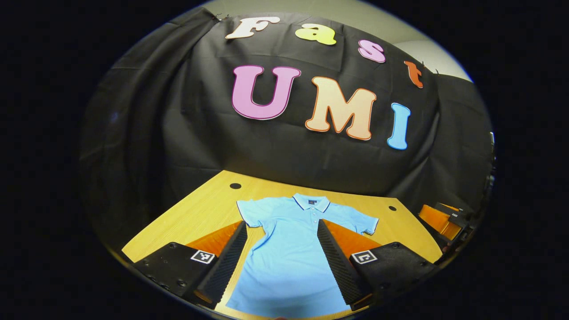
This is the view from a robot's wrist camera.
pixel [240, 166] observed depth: 0.692 m.
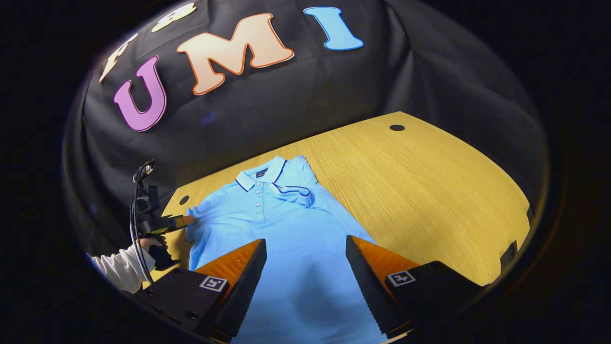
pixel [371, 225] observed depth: 0.248 m.
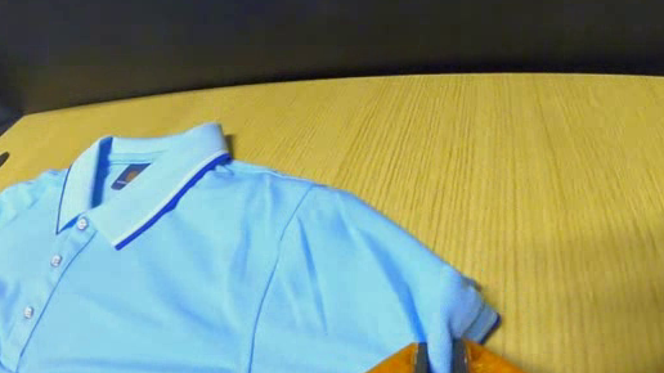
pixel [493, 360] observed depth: 0.117 m.
